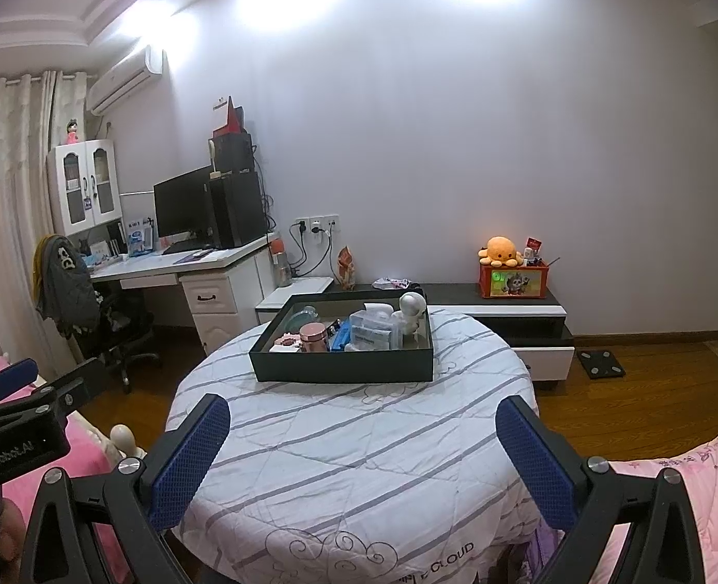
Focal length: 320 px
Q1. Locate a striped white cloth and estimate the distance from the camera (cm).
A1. <346, 471>, 30.4 centimetres

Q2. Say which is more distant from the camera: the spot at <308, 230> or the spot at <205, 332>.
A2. The spot at <308, 230>

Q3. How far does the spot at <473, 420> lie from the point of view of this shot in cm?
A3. 34.9 centimetres

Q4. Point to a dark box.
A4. <346, 368>

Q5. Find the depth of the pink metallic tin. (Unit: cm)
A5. 50.6 centimetres

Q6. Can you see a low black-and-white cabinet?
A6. Yes

